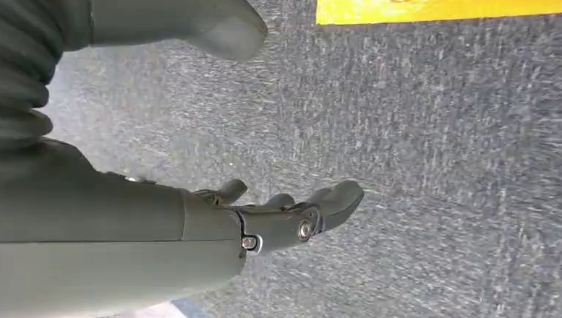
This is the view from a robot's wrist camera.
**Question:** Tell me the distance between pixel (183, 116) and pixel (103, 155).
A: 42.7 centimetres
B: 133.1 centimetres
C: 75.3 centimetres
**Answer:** C

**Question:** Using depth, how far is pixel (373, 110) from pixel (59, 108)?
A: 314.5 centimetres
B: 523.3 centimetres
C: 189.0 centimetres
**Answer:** C

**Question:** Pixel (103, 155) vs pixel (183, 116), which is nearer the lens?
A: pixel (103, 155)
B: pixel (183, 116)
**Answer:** B

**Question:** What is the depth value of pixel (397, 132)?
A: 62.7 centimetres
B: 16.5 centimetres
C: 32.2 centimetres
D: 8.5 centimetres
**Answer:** A

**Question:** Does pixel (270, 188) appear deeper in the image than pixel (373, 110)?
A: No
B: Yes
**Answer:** B

